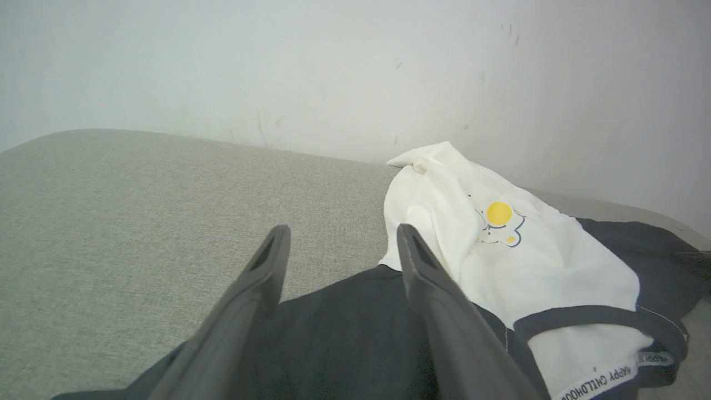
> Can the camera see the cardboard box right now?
nope
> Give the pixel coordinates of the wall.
(333, 67)
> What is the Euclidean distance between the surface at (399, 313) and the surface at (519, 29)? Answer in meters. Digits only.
0.476
